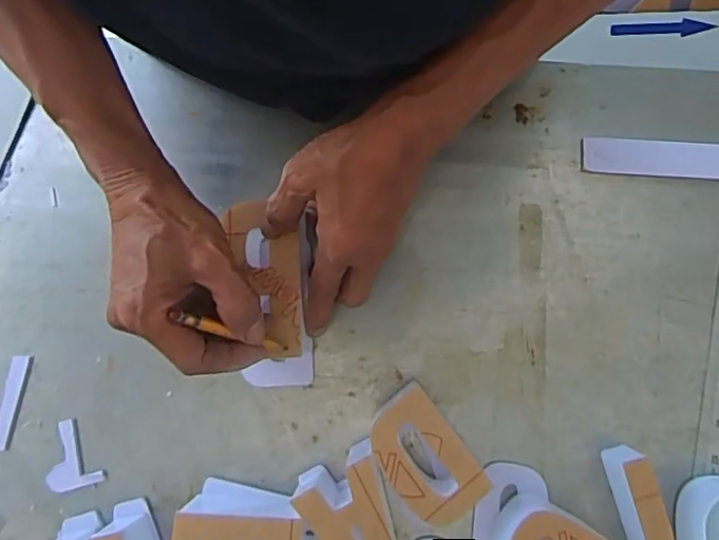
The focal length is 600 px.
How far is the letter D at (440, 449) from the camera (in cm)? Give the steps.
Opposite edges: (382, 406), (464, 515)
Real size ≈ 9.5 cm
Apparent size = √((464 - 382)² + (515 - 406)²) = 136 px
Depth = focal length · real size / apparent size = 600 · 9.5 / 136 = 41.9 cm
